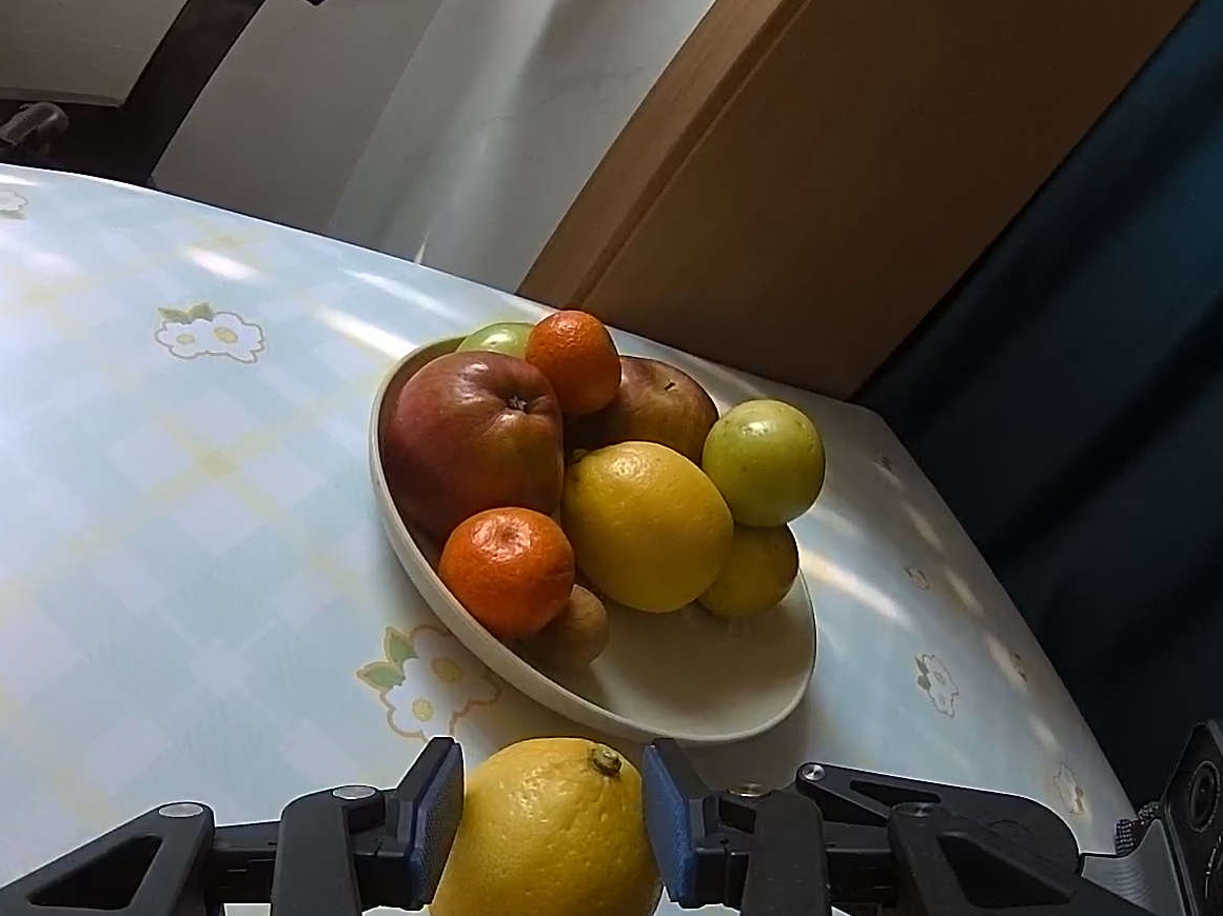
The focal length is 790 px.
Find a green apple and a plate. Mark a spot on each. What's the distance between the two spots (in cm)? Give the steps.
Green apple: at (765, 460), depth ≈ 26.9 cm
Plate: at (689, 674), depth ≈ 29.1 cm
Difference across the image ≈ 8.1 cm
Depth difference = 29.1 − 26.9 = 2.2 cm
Straight-line distance = √(difference across the image² + depth difference²) = √(8.1² + 2.2²) = 8.4 cm
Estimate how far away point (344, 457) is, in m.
0.273
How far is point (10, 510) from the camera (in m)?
0.185
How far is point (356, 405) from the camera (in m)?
0.296
